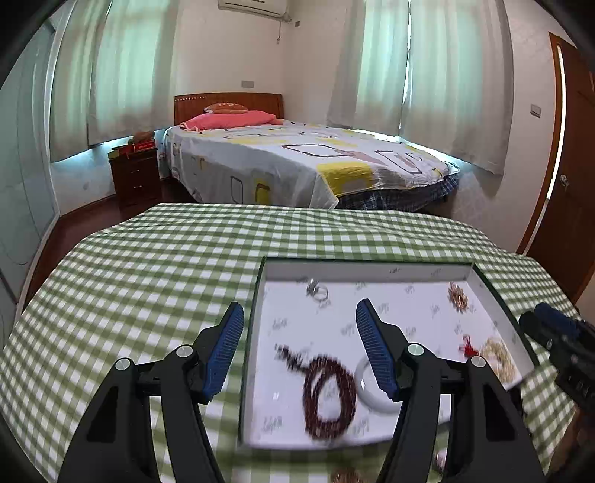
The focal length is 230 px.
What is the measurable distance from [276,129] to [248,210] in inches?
51.76

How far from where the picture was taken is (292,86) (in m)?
2.292

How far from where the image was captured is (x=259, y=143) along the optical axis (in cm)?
79.5

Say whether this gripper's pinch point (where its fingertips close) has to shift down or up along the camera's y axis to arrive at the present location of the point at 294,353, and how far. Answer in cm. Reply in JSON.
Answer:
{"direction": "down", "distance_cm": 6.7}

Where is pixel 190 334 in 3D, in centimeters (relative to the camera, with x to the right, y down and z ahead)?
(-11.8, 9.1, 21.1)

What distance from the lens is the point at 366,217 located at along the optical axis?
505mm

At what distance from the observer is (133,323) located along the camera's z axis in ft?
0.676

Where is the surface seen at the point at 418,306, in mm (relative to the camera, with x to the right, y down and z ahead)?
(155, 75, 264)

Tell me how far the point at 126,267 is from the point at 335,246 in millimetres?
346

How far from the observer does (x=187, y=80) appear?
1.672m

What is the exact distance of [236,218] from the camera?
1.396ft

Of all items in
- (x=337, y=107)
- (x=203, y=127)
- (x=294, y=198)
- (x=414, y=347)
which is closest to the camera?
(x=414, y=347)

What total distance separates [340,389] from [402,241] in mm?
292

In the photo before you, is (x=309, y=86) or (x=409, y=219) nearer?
(x=409, y=219)

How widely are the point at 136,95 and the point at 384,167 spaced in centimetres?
225.9

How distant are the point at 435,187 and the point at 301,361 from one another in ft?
4.444

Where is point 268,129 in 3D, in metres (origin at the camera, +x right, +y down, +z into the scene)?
(-0.248, -0.913, 1.565)

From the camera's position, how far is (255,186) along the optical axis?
2.437ft

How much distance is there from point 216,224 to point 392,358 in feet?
1.277

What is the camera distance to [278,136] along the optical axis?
3.502ft

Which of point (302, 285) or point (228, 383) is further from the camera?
point (302, 285)

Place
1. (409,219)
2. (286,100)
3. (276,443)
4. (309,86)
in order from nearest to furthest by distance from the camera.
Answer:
1. (276,443)
2. (409,219)
3. (309,86)
4. (286,100)

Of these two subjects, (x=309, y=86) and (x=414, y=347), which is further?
(x=309, y=86)

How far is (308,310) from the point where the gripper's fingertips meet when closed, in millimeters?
129

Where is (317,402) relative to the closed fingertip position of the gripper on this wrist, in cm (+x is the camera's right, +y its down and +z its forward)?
(1.5, 9.6, 3.1)

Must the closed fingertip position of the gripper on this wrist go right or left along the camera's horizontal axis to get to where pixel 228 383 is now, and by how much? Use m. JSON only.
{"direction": "left", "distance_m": 0.065}

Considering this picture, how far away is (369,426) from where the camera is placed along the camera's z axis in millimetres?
143
